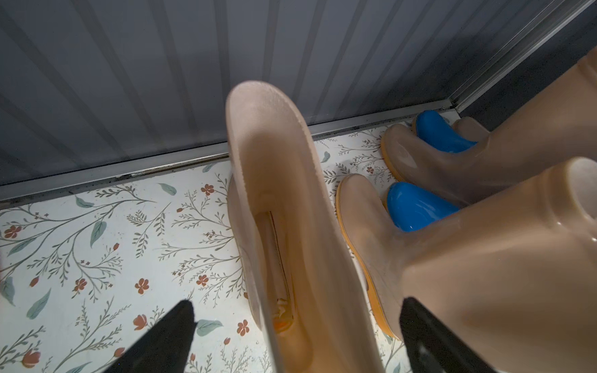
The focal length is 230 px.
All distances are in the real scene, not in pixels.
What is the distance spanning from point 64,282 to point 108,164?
0.167m

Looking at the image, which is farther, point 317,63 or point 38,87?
point 317,63

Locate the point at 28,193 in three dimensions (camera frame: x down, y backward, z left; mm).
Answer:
(8, -306, 370)

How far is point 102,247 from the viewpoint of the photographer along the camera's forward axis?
0.981ft

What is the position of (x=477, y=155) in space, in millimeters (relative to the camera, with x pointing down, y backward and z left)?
(-44, -343, -269)

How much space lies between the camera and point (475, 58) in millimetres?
479

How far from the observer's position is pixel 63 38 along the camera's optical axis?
0.640 feet

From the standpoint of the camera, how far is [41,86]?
0.224 meters

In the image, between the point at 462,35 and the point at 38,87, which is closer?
the point at 38,87

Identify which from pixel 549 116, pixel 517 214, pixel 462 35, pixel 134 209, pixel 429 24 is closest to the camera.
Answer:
pixel 517 214

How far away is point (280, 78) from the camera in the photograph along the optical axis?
0.332m

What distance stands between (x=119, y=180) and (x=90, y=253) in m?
0.098

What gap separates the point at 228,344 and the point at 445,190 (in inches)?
15.91

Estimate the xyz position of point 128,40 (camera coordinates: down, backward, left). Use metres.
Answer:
(-0.134, -0.216, 0.166)

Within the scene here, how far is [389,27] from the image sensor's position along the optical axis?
1.048 ft

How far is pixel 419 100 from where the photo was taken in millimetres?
559

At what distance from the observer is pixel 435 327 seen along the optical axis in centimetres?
7.6

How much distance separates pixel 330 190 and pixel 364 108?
20.9 cm

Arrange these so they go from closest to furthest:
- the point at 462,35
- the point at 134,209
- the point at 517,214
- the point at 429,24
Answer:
1. the point at 517,214
2. the point at 134,209
3. the point at 429,24
4. the point at 462,35

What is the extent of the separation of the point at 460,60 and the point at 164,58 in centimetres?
53.9

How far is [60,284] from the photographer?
27.6cm

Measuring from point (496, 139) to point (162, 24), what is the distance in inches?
16.90
